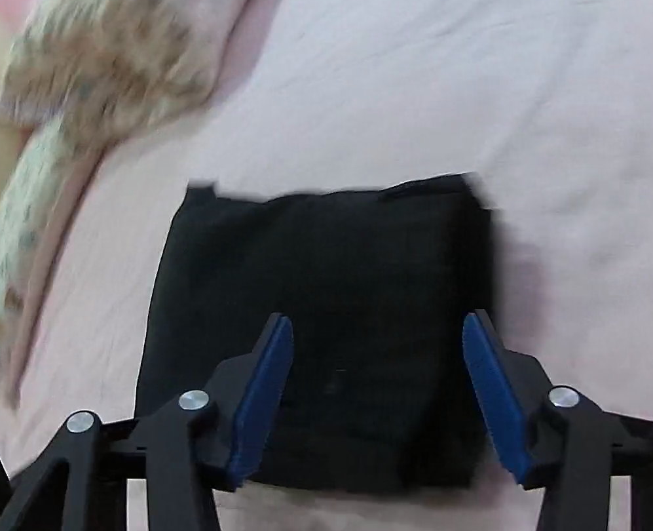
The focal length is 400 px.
Q: What's the distance from my viewpoint to the spot at (135, 19)?
A: around 46.5 cm
Q: Check if the spot at (473, 63) is closer to camera than the spot at (109, 73). Write 1 for yes and 0 for no.
A: 1
Q: is the camera less than 73 cm away from the spot at (317, 157)
Write 1 for yes and 0 for no.
A: 1
Q: The spot at (587, 453) vs the spot at (635, 163), which is nearer the lens?
A: the spot at (587, 453)
Q: How far is the spot at (311, 495) from me, looking through this camera?
A: around 26.5 cm
Q: How far does the spot at (135, 19) sit from the spot at (317, 157)?
A: around 38.0 cm
